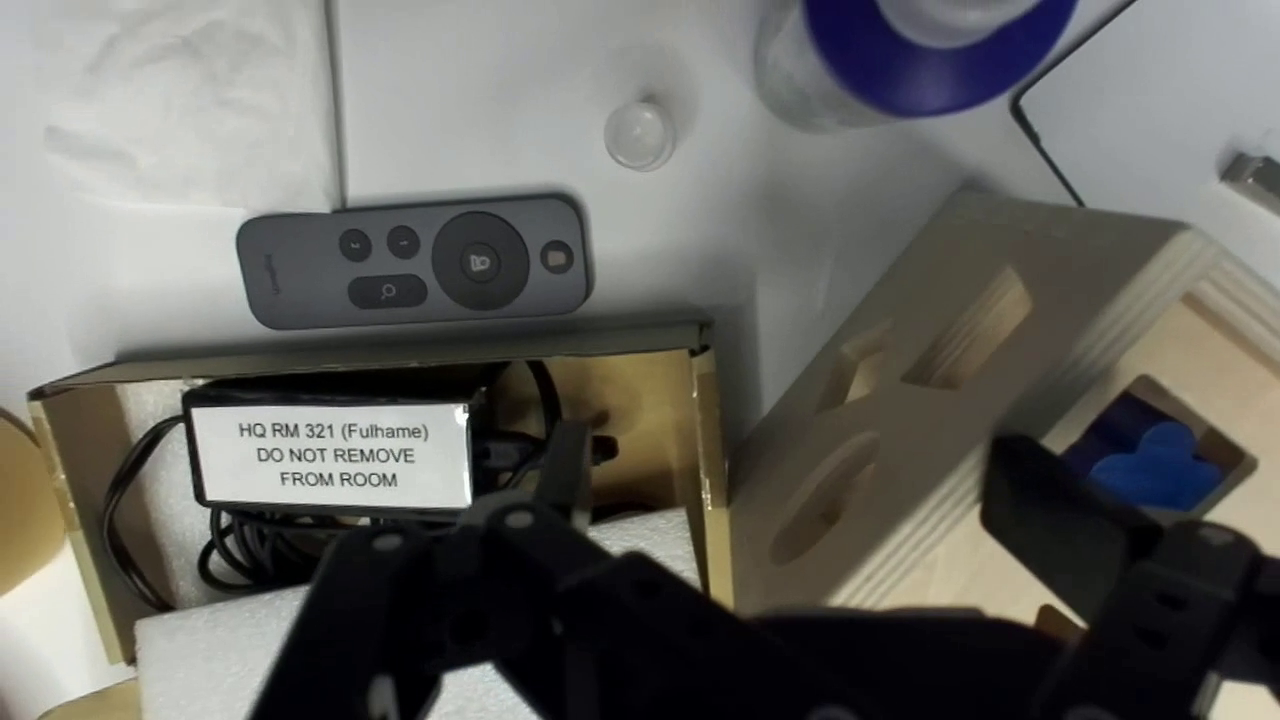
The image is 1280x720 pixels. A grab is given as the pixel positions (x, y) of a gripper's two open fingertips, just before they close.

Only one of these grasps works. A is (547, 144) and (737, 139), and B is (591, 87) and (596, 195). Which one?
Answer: A

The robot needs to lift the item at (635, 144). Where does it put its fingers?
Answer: [[639, 73], [642, 199]]

